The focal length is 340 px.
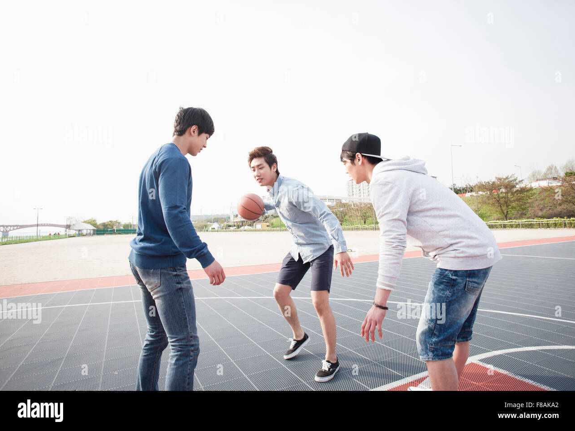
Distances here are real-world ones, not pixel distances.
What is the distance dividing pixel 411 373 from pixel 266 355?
143cm

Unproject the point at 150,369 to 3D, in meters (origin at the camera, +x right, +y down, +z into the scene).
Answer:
(-0.96, 1.07, 2.35)

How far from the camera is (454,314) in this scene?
1920 millimetres

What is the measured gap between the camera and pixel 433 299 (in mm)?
1970

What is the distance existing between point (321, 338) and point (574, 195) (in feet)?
141

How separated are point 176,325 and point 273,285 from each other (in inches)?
231

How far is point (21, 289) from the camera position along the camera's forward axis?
8083 millimetres

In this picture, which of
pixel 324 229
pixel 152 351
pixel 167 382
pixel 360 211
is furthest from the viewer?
pixel 360 211

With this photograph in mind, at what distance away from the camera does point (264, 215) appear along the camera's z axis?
4778 mm

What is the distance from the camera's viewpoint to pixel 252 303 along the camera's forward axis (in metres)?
6.00

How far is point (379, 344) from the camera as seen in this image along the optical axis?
3.72 meters

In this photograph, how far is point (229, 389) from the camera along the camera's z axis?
2.79m

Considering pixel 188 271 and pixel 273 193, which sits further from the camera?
pixel 188 271

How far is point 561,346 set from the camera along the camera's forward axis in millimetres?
3508

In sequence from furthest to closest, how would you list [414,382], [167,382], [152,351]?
[414,382] > [152,351] > [167,382]

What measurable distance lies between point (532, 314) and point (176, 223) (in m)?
5.11

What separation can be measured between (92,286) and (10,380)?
18.3 feet

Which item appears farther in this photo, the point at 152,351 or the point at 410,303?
the point at 410,303

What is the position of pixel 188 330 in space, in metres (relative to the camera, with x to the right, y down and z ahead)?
(-0.60, 0.69, 2.03)

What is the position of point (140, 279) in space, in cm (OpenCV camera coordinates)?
(-97, 43, 223)

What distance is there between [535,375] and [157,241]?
10.8ft

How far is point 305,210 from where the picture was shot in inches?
132

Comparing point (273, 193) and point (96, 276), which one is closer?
point (273, 193)
